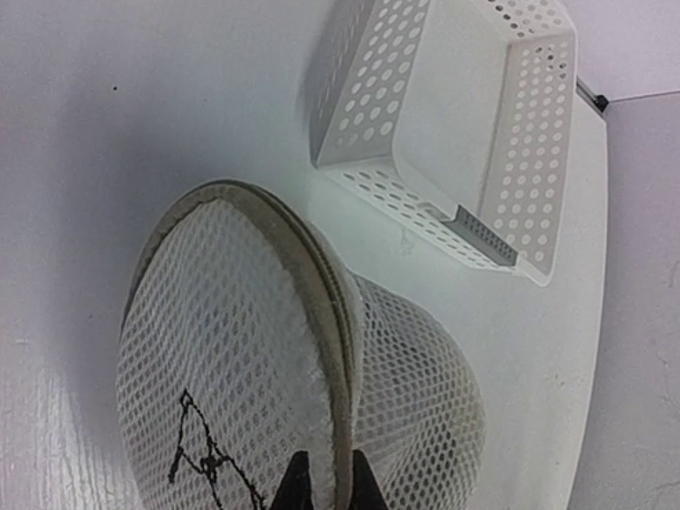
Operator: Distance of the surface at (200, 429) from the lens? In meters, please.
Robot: About 0.137 m.
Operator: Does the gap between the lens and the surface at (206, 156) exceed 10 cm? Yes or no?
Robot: yes
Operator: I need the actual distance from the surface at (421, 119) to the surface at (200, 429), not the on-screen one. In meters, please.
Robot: That's roughly 0.314 m.
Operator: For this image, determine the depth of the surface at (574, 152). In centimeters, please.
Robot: Its depth is about 58.8 cm.
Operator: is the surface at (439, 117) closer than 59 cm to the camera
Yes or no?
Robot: yes
